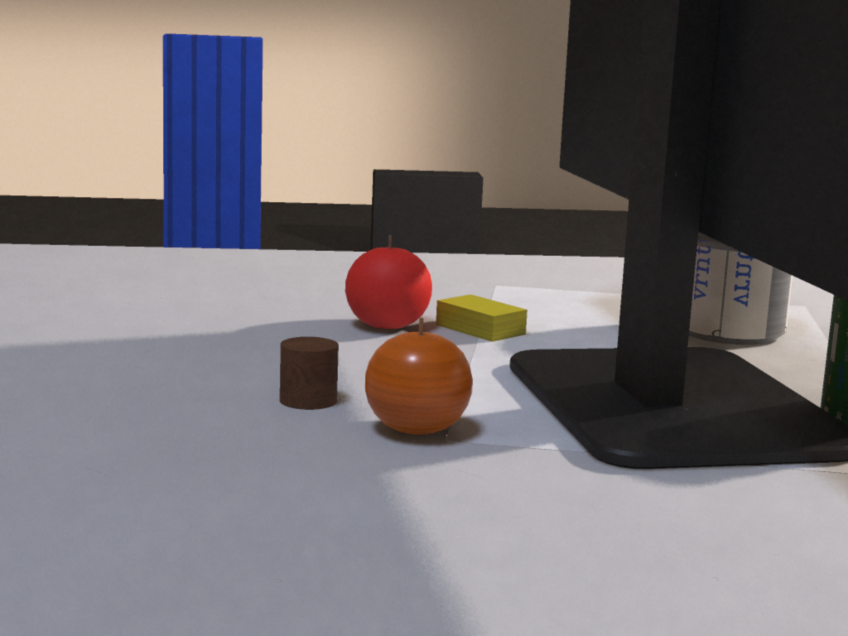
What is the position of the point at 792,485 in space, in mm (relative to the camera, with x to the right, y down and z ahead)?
(203, 92, 741)

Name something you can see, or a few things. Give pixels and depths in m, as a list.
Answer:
- cylinder (309, 373): 0.829 m

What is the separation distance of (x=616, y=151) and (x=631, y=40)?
0.258 feet

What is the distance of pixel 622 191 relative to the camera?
94.4 centimetres

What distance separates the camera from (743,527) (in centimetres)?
68.0

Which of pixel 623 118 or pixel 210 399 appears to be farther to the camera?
pixel 623 118

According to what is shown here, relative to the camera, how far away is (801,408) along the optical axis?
846mm

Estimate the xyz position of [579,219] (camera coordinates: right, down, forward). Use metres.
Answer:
(0.605, -0.382, 5.250)

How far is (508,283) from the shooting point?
121.3cm

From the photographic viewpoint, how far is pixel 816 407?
851mm

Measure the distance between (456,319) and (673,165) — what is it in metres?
0.281

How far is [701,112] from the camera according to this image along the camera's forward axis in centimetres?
79.6

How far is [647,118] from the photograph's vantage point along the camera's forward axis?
0.827 metres

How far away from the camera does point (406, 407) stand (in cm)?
76.9

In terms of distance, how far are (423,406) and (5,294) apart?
475 mm

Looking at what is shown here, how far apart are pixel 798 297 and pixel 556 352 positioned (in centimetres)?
35.4

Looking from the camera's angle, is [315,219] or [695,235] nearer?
[695,235]
